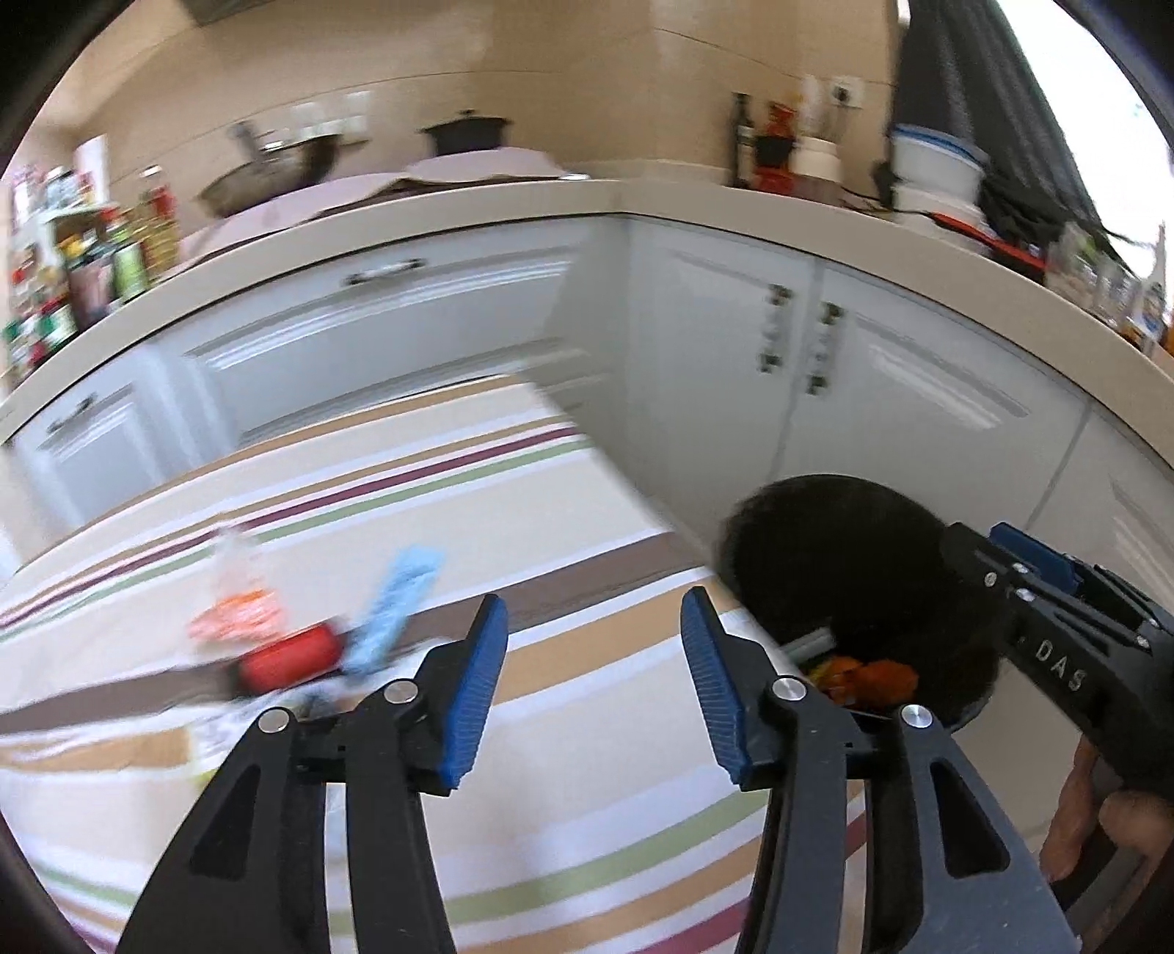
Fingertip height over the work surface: 68 millimeters
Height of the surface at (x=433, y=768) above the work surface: 105 millimeters
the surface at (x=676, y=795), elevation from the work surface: 0 millimeters
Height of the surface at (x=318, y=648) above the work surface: 21 millimeters
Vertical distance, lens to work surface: 178 millimeters
